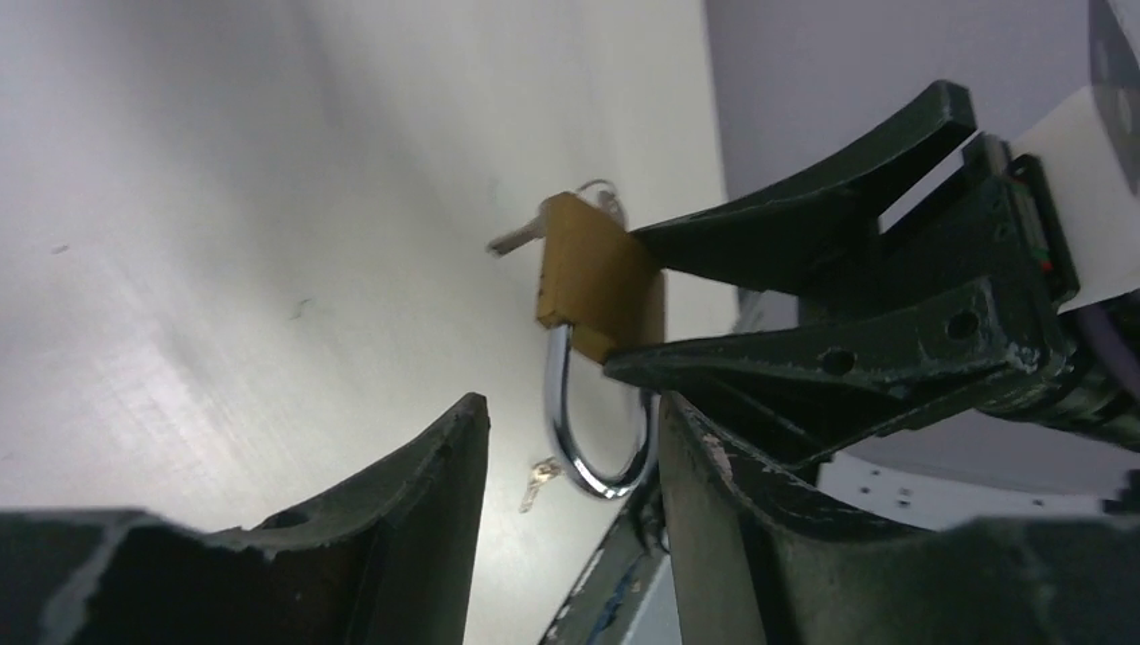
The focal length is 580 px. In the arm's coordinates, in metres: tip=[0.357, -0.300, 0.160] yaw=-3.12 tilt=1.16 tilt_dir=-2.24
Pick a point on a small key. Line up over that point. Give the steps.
Small key: at (543, 476)
Going straight down, the gripper lands at: (264, 351)
Offset right in the image ~ 0.193 m
Offset up in the image ~ -0.113 m
Image right, in the arm's axes = (cos(yaw), sin(yaw)) = (cos(-3.12), sin(-3.12)) = (-1.000, -0.022)
Image up, in the arm's axes = (-sin(yaw), cos(yaw)) = (0.022, -1.000)
Move = offset right * image right + offset up * image up = 0.193 * (-1.000, -0.022) + (-0.113) * (0.022, -1.000) = (-0.195, 0.109) m
Target = tip + move = (0.357, -0.300) + (-0.195, 0.109) = (0.162, -0.191) m
Length of the move = sqrt((-0.195)**2 + 0.109**2) = 0.223 m
Lined up to begin with (within 0.02 m)? 0.223 >= 0.02, so no
